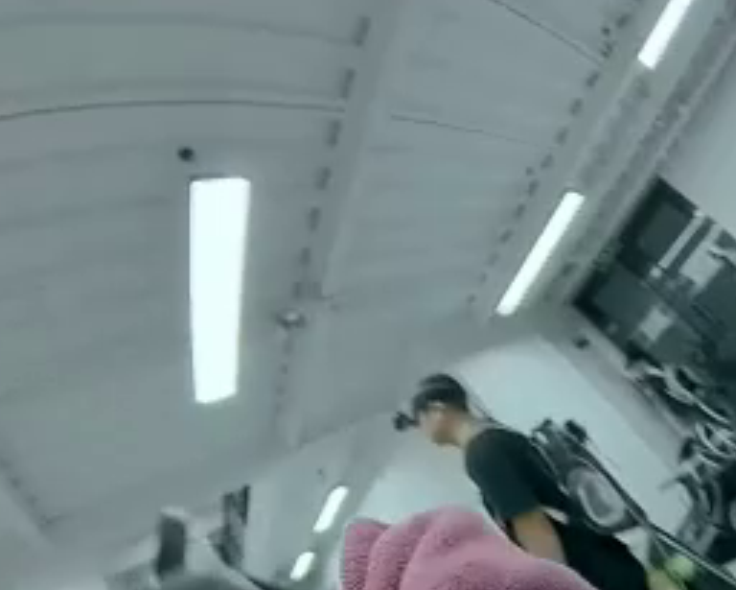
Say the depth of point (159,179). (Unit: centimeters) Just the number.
181.4
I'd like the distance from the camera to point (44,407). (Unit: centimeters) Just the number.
201.7
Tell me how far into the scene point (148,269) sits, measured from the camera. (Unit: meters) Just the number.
2.031
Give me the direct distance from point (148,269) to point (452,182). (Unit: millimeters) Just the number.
1984
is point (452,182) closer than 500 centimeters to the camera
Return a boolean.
True
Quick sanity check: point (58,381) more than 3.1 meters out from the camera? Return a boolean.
False
